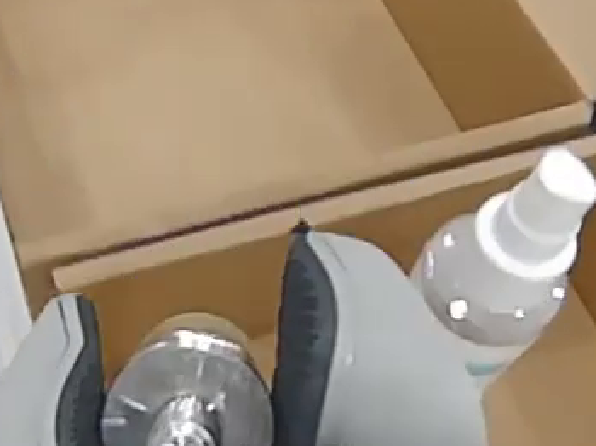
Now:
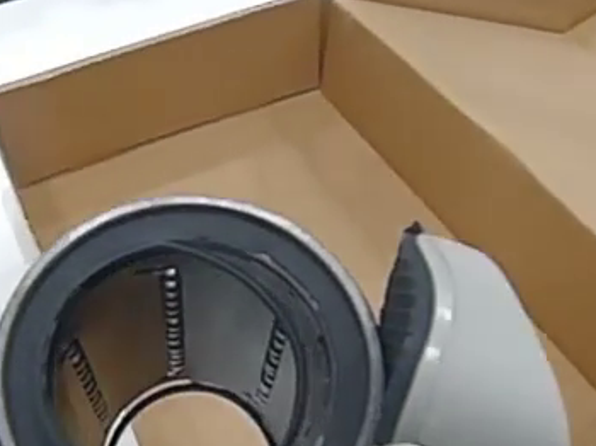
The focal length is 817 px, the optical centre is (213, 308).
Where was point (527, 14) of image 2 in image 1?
out of view
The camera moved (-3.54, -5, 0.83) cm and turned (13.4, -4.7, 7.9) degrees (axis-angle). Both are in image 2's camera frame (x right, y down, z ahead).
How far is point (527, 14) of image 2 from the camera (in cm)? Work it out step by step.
Same point in image 1: out of view, so can't triangulate
Depth ≈ 54.1 cm
